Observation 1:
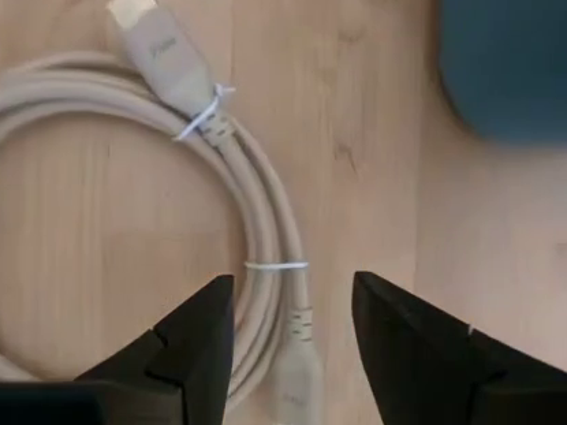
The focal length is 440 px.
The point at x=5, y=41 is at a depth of 14 cm.
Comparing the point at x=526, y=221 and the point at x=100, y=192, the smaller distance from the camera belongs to the point at x=100, y=192.
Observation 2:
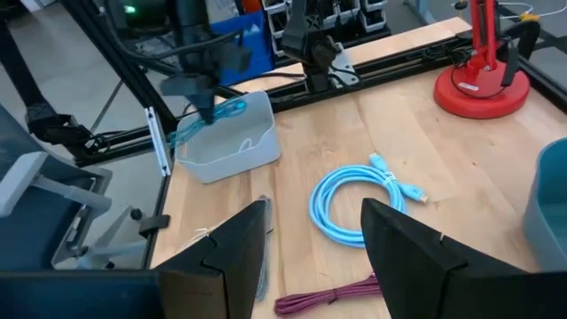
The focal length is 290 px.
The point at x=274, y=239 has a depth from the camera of 45 cm.
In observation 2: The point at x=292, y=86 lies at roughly 68 cm from the camera.
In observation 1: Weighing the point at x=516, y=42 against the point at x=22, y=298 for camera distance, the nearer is the point at x=22, y=298.
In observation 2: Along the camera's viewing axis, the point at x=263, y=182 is 54 cm out.
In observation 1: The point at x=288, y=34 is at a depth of 18 cm.
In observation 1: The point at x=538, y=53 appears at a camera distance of 16 cm.
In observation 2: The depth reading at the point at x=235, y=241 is 7 cm.
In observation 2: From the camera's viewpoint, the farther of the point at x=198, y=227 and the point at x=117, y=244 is the point at x=117, y=244.
